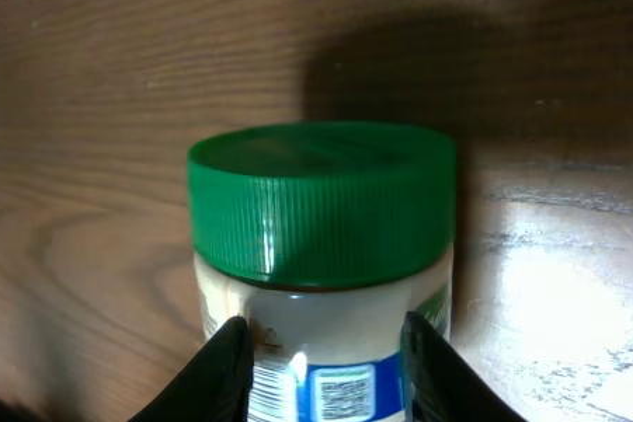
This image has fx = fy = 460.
gripper-frame up/down to the green ribbed lid ... 3.2 cm up
the green ribbed lid distance from viewpoint ... 9.0 cm
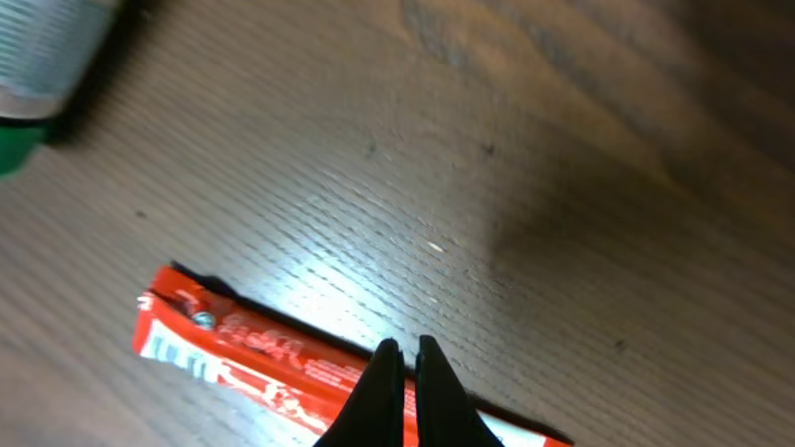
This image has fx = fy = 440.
gripper-frame up/down to the green bottle ... 7.2 cm up
the green bottle distance from viewpoint ... 12.1 cm
